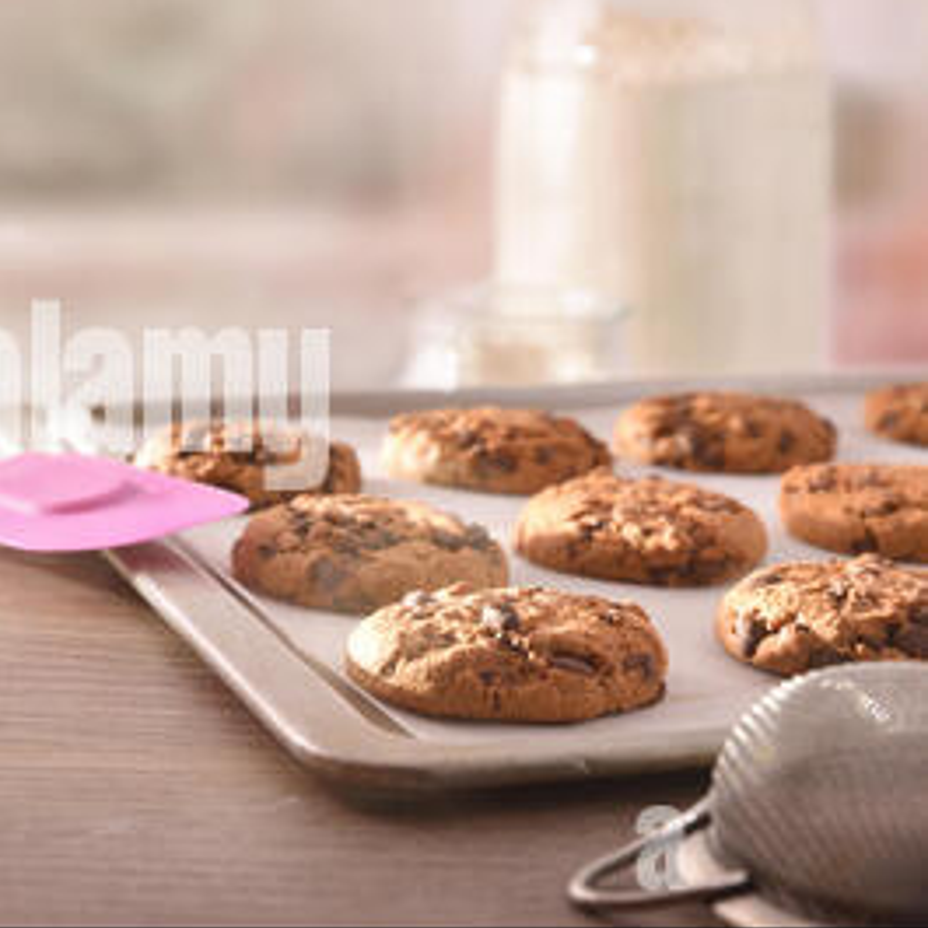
Is the pink silicone spatula or is the chocolate chip cookie seen at (509, 656) the farther one from the camera? -> the pink silicone spatula
How long is the chocolate chip cookie seen at (509, 656), measured along its longest visible side (mm)? -> 80 millimetres
